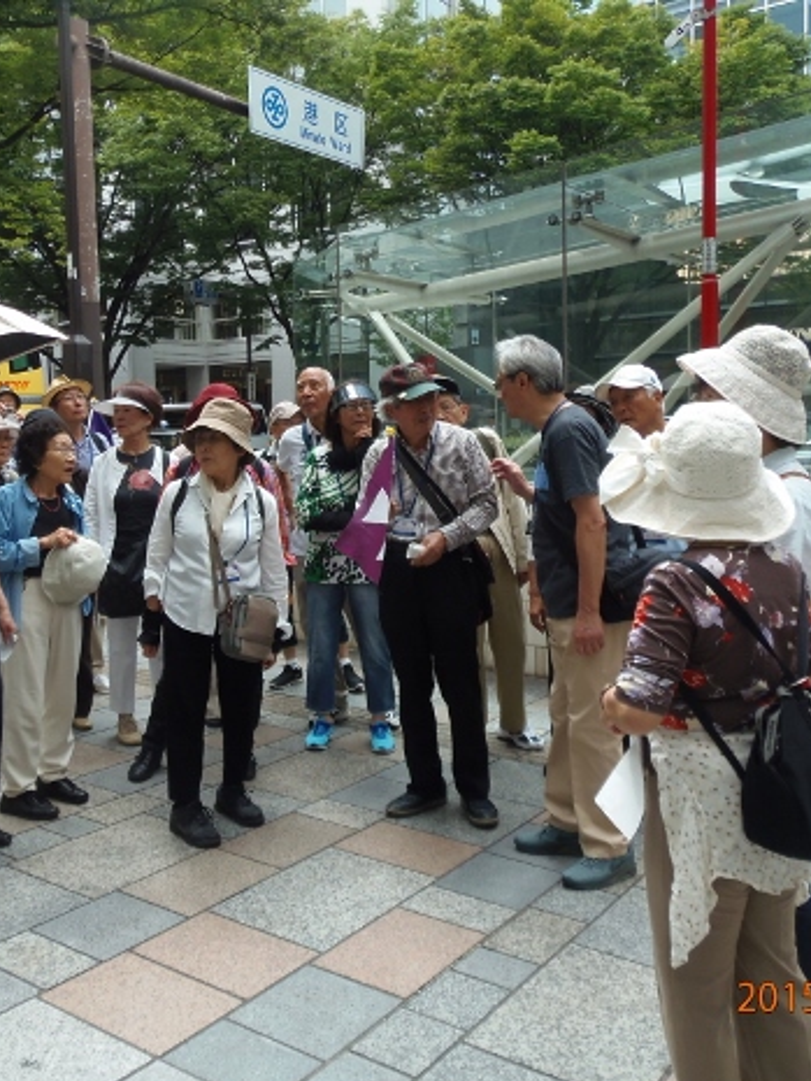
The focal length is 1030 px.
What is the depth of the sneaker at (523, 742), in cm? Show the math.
Opposite edges: (496, 735), (544, 746)
Physical size across the line of sight ≈ 22.0 cm
Size in the image = √((544 - 496)² + (746 - 735)²) = 49 px
Depth = focal length × physical size / size in the image = 1030 × 22.0 / 49 = 462.4 cm
